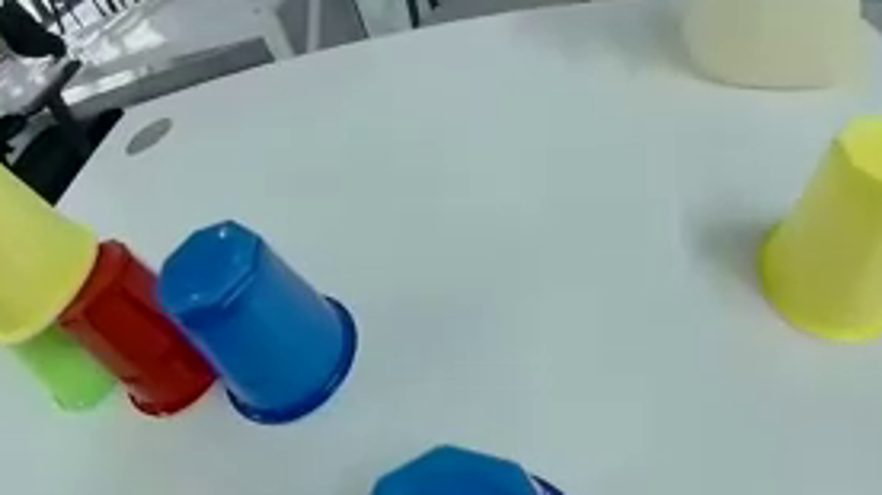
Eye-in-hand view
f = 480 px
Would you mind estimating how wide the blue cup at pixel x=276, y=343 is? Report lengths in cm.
roughly 5.0cm
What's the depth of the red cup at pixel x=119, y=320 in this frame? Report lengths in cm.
roughly 19.0cm
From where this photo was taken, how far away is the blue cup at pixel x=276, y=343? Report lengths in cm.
roughly 19.1cm
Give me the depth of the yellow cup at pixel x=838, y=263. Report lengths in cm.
roughly 16.0cm
